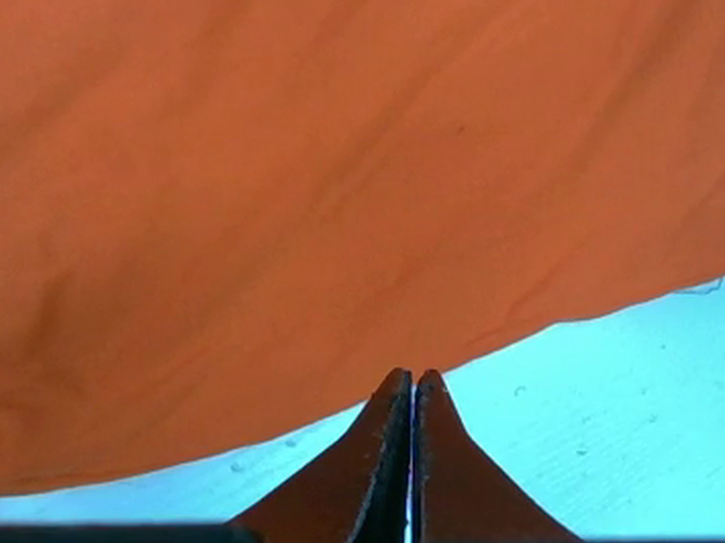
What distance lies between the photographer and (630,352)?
28.5cm

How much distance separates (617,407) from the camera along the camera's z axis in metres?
0.285

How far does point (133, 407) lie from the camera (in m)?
0.239

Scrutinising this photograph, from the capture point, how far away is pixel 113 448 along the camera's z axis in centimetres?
23.8

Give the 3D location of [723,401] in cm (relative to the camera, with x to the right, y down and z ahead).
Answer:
(14.2, 5.1, 29.9)

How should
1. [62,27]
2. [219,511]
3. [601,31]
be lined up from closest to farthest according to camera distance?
[62,27] → [219,511] → [601,31]

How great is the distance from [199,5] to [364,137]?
0.200 ft

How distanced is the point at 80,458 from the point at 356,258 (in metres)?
0.099

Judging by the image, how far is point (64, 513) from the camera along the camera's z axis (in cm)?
23.7

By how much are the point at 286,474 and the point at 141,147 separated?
0.354 ft

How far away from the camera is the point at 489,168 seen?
26.5 centimetres

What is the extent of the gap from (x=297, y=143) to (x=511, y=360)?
103 mm

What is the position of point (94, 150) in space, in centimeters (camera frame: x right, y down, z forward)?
(-7.4, -3.4, 23.2)

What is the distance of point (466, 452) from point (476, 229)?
169 millimetres

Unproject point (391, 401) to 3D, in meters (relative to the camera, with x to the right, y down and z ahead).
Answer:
(0.005, 0.021, 0.126)

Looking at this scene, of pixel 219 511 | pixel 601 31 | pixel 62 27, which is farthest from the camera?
pixel 601 31

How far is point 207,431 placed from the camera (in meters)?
0.245

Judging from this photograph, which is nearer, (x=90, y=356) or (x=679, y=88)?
(x=90, y=356)

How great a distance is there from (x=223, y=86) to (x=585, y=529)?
0.199 metres

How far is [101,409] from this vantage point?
0.237 meters

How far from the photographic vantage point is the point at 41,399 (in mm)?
232

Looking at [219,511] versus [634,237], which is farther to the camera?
[634,237]

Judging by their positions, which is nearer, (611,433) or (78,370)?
(78,370)
